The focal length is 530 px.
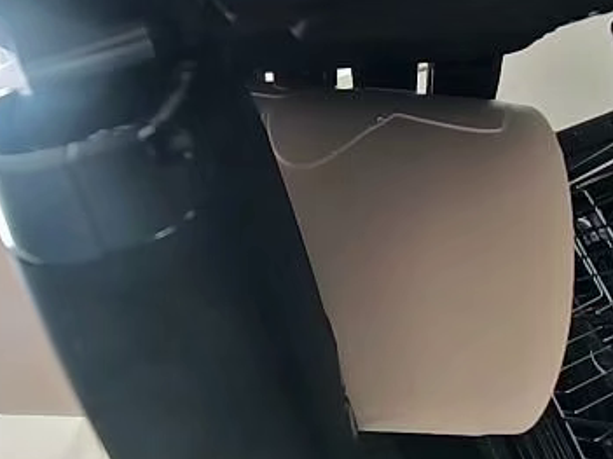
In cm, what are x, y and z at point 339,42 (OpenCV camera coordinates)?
(0.4, -2.3, 6.4)

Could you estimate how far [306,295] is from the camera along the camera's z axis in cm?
7.0

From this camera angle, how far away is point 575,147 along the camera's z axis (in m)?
0.471

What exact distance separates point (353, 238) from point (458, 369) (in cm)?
2.8

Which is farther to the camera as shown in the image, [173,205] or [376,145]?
[376,145]

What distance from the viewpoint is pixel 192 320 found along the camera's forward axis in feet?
0.202

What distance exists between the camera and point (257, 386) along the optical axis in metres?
0.066

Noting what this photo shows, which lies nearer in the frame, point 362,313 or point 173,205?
point 173,205

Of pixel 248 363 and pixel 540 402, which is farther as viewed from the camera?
pixel 540 402

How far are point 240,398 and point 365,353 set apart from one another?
0.027 metres

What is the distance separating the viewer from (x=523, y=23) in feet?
0.194

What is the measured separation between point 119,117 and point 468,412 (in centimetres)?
7.3

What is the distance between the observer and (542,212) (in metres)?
0.088

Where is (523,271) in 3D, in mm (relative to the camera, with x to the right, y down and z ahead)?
(36, 7, 88)

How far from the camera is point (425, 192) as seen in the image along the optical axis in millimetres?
87

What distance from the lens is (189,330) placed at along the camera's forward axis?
0.062 meters
